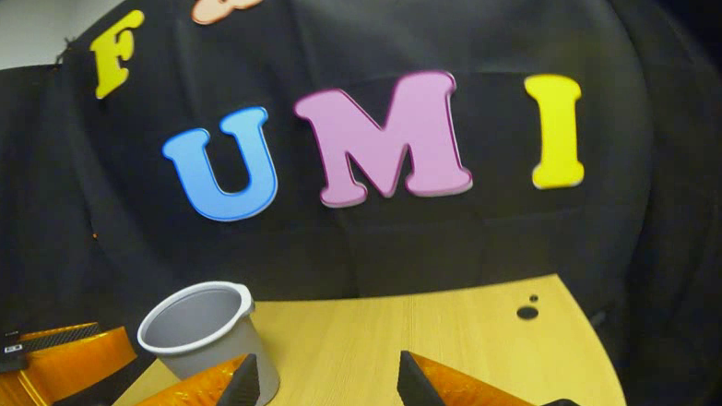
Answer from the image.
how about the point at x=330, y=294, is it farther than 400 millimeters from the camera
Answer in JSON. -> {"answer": true}
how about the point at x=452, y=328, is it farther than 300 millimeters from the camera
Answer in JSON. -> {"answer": true}
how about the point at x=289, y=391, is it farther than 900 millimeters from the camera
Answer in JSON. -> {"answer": false}
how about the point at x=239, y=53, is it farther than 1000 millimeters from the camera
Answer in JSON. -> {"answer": false}
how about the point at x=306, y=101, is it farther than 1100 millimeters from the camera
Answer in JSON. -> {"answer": false}
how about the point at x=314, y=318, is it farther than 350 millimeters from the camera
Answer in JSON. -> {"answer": true}
